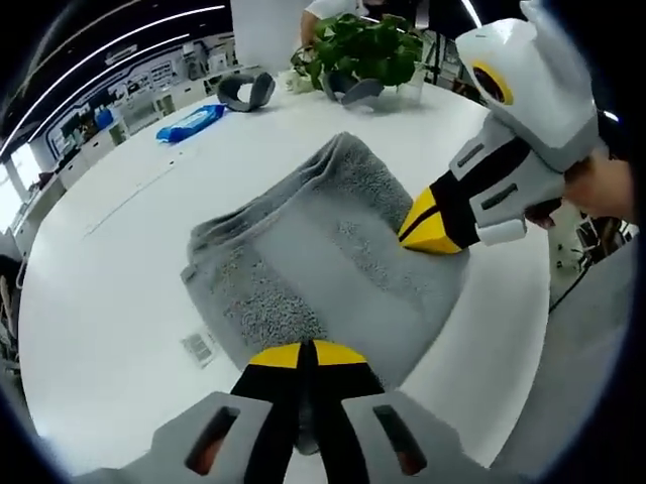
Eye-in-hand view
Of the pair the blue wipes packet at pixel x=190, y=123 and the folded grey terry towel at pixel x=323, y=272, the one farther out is the blue wipes packet.
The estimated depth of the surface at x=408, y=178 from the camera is 0.249 m.
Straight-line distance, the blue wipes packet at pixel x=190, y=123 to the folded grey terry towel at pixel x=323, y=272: 0.494 m.
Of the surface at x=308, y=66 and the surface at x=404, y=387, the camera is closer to the surface at x=404, y=387.
